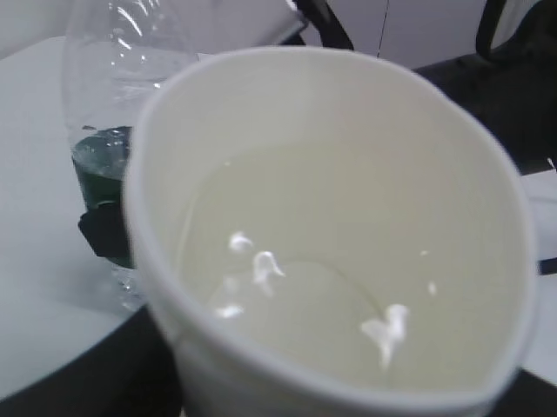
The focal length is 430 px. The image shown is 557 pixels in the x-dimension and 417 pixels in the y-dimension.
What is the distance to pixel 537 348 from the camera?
8.40 inches

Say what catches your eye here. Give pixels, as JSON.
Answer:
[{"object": "water", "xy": [323, 296]}]

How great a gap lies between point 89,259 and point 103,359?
0.647ft

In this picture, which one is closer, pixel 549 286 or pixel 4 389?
pixel 4 389

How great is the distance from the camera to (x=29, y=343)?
0.666 ft

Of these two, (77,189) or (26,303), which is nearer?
(26,303)

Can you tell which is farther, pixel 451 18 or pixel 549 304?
pixel 451 18

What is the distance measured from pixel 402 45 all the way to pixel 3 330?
4.606ft

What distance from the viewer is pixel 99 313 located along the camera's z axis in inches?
8.61

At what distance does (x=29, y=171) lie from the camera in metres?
0.313

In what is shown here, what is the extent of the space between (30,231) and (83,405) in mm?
240

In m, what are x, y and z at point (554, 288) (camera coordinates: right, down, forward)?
(0.155, 0.053, 0.242)

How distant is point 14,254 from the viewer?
0.248 metres

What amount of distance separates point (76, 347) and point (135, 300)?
0.115 feet

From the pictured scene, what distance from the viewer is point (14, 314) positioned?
0.216m

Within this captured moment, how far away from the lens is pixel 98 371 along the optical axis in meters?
0.065

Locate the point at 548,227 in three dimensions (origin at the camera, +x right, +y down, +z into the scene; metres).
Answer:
(0.183, 0.022, 0.293)

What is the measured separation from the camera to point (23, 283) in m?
0.231
